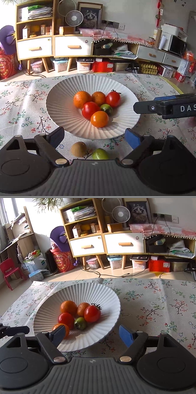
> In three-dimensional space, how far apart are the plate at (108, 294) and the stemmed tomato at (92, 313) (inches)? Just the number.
2.8
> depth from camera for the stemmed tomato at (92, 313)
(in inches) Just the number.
8.5
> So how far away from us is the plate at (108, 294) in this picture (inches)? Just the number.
10.5
